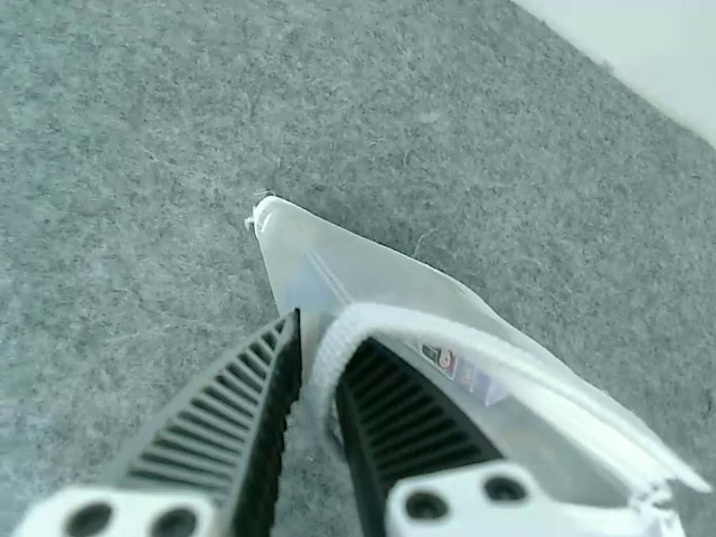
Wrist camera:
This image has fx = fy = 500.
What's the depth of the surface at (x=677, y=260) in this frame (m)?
0.374

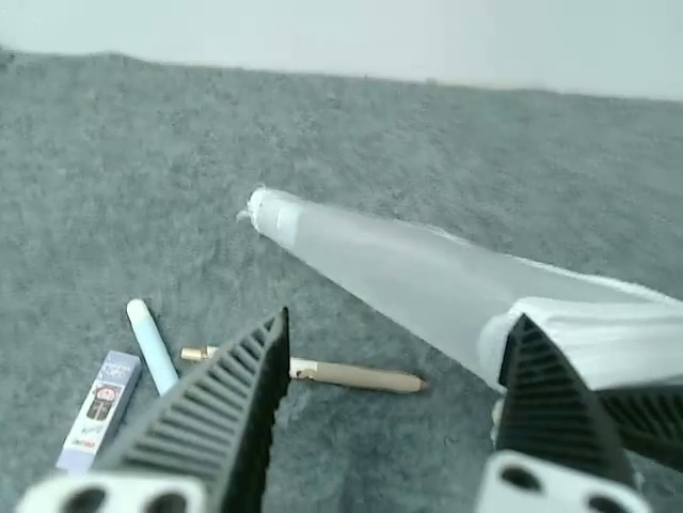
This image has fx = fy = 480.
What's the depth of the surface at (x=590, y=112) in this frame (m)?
0.425

